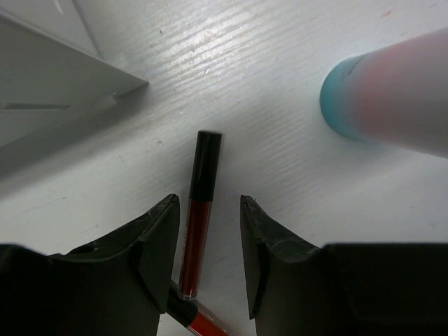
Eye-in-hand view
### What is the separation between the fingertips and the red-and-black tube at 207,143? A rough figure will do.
3 cm

